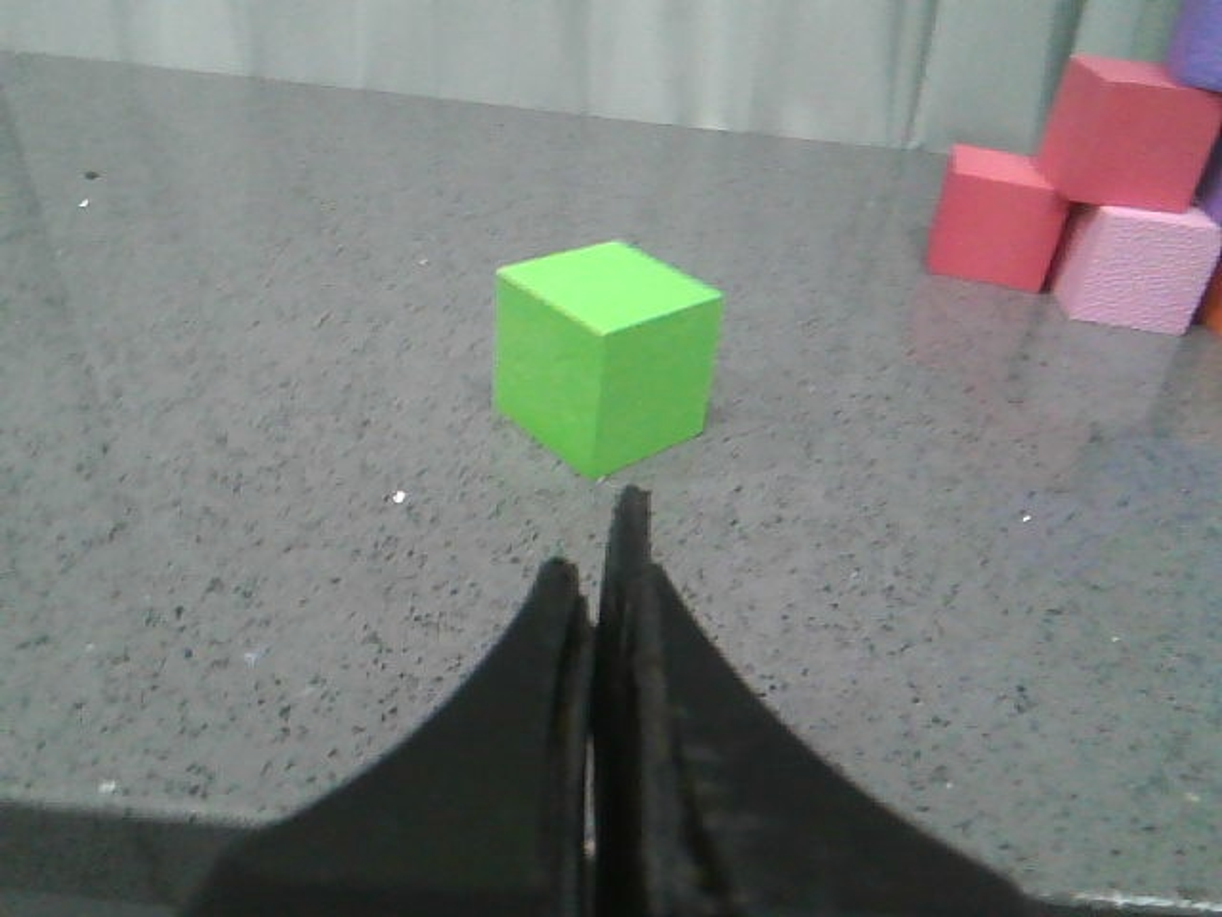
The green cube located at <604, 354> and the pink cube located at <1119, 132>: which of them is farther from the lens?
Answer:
pink cube
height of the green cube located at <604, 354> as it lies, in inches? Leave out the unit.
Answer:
2.4
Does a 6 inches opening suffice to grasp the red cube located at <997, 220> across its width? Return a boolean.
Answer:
True
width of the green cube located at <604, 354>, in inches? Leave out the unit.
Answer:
3.2
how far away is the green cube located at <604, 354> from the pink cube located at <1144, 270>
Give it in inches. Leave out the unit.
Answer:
13.0
